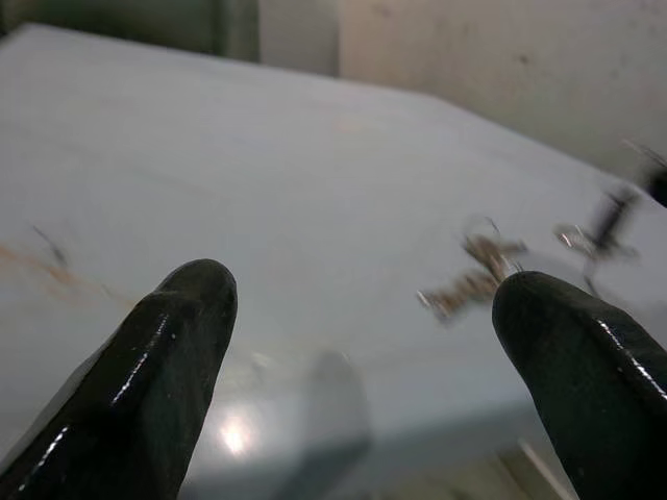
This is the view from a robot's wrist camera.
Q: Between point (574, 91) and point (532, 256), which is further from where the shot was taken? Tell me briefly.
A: Of point (532, 256) and point (574, 91), the one sitting further away is point (574, 91).
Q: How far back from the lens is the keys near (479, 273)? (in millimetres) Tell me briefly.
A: The depth of the keys near (479, 273) is 259 mm.
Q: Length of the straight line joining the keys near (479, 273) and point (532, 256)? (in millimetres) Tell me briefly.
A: The 3D distance between the keys near (479, 273) and point (532, 256) comes to 60 mm.
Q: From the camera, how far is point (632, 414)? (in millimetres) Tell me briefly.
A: In camera coordinates, point (632, 414) has a depth of 62 mm.
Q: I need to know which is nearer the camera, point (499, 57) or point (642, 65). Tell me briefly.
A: Between point (499, 57) and point (642, 65), the lens is nearest to point (642, 65).
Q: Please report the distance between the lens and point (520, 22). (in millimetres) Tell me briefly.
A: From the lens, point (520, 22) is about 931 mm away.
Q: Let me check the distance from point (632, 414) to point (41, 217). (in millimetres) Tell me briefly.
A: Point (632, 414) and point (41, 217) sit about 246 mm from each other.
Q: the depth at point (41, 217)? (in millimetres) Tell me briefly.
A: In camera coordinates, point (41, 217) has a depth of 211 mm.
